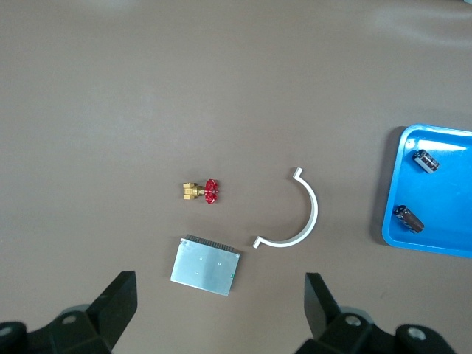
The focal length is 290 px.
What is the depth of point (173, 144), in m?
0.625
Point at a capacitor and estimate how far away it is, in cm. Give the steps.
Pixel: (425, 159)
Edges: (416, 152), (435, 171)
Size in the image = √((435 - 416)² + (171 - 152)²) = 27 px
True size ≈ 5.4 cm
Distance = focal length × true size / size in the image = 290 × 5.4 / 27 = 58.0 cm
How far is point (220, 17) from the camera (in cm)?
59.8
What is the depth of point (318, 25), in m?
0.596
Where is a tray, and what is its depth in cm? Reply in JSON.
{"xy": [442, 200], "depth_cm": 62.5}
